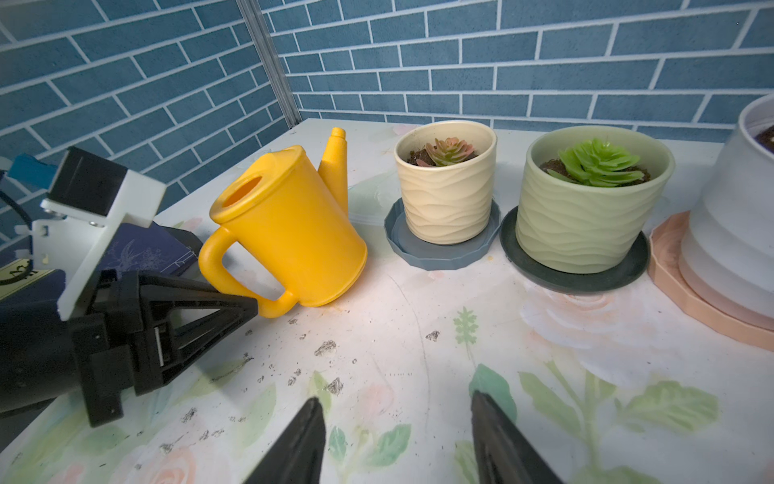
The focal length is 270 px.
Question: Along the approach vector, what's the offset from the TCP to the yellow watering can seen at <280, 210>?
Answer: 0.142 meters

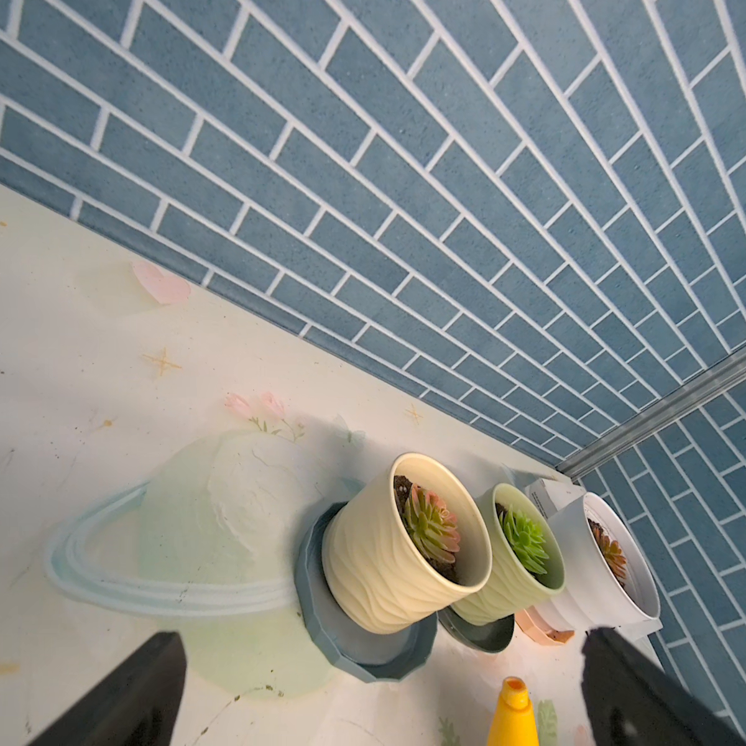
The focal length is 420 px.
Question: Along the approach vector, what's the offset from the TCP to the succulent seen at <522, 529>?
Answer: 0.246 meters

